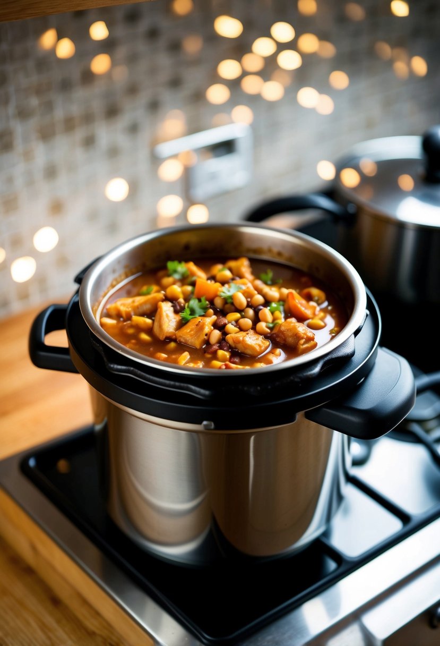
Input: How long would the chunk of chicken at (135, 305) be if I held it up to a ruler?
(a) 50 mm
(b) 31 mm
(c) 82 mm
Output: (a)
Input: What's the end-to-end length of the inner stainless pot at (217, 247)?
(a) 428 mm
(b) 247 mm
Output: (b)
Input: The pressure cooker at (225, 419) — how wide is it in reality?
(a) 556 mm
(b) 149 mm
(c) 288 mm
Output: (c)
